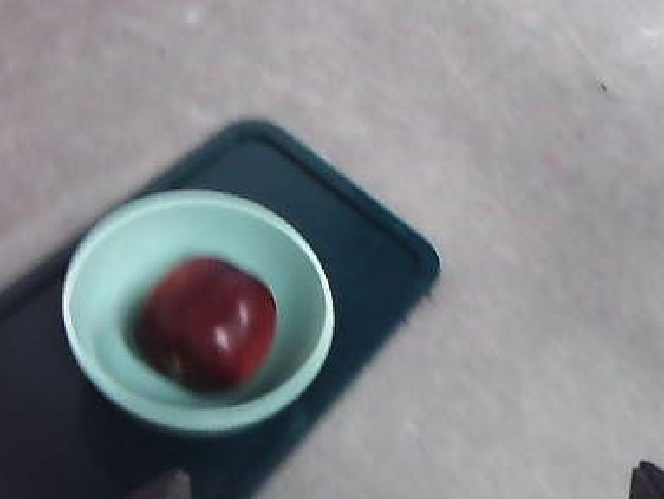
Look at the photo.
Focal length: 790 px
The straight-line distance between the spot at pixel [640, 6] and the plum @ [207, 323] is 51.6 cm.
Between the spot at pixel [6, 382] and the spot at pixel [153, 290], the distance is 8.2 cm.
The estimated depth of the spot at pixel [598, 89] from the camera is 61.3 cm.
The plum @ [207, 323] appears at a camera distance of 37.9 cm.
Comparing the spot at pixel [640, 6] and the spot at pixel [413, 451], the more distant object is the spot at pixel [640, 6].
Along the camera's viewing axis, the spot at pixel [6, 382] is 39.9 cm out.
